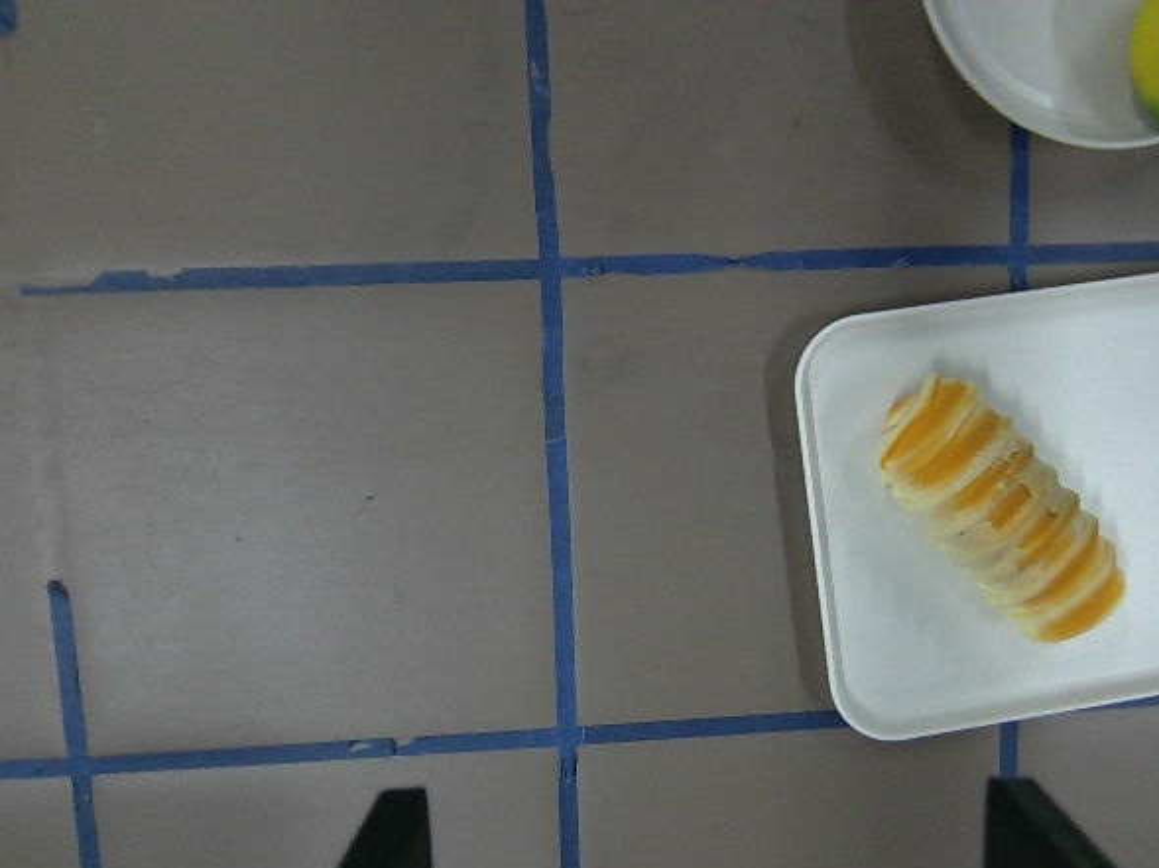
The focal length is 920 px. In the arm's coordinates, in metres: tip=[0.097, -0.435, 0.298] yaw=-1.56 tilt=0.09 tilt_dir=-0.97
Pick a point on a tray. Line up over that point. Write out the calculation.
Tray: at (1126, 374)
Spot straight below the gripper: (614, 550)
Error right in the picture ~ 0.268 m
Error up in the picture ~ 0.085 m
Picture right, in the arm's axes = (cos(yaw), sin(yaw)) = (cos(-1.56), sin(-1.56)) = (0.011, -1.000)
Picture up, in the arm's axes = (-sin(yaw), cos(yaw)) = (1.000, 0.011)
Move = error right * picture right + error up * picture up = 0.268 * (0.011, -1.000) + 0.085 * (1.000, 0.011) = (0.088, -0.267) m
New position = tip + move = (0.097, -0.435) + (0.088, -0.267) = (0.185, -0.702) m
Length of the move = sqrt(0.088**2 + (-0.267)**2) = 0.281 m
Lined up to begin with (within 0.02 m)? 0.281 >= 0.02, so no
